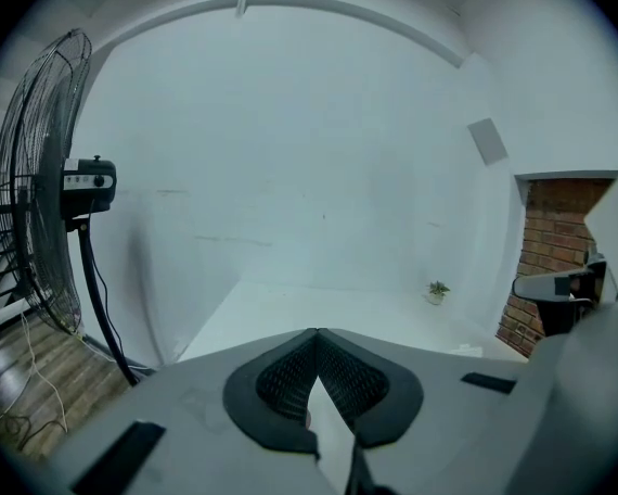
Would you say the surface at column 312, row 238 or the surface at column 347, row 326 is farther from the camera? The surface at column 312, row 238
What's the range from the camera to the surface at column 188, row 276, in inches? 19.2 inches
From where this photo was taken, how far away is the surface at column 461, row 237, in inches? 22.8 inches
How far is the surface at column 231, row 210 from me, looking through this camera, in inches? 18.7 inches
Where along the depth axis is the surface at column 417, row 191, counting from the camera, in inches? 20.8 inches
